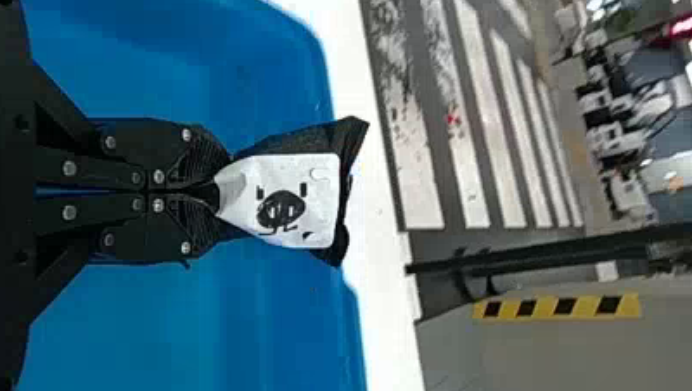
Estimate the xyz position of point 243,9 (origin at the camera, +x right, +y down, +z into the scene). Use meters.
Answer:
(-0.070, -0.127, 0.254)

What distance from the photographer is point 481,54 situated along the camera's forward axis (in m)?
3.62

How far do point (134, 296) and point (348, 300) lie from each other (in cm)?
13.3

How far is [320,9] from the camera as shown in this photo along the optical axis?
0.44 metres

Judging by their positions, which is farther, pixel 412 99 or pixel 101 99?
pixel 412 99

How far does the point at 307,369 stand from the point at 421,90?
232.6 centimetres

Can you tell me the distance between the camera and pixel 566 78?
6.17 metres

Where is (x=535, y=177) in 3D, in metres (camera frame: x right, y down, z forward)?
(2.054, -0.199, 4.036)

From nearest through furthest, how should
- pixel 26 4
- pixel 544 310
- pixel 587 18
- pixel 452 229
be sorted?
1. pixel 26 4
2. pixel 544 310
3. pixel 452 229
4. pixel 587 18

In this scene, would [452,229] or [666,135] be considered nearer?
[452,229]

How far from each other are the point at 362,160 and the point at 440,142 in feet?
6.88

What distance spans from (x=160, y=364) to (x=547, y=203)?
459.0cm

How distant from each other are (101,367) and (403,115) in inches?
81.06

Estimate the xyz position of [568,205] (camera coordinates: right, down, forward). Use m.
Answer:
(2.986, 0.126, 4.992)

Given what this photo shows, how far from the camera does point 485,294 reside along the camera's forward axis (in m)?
2.27

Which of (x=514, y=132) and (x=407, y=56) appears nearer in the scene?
(x=407, y=56)

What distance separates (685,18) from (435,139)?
591.8cm

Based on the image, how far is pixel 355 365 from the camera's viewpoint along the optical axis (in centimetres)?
24.6

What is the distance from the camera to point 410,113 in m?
2.21

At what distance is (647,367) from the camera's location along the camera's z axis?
64.62 inches

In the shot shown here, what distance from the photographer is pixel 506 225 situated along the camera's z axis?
116.97 inches

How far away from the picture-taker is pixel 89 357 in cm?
20.3

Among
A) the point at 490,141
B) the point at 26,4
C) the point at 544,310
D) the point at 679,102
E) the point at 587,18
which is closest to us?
the point at 26,4
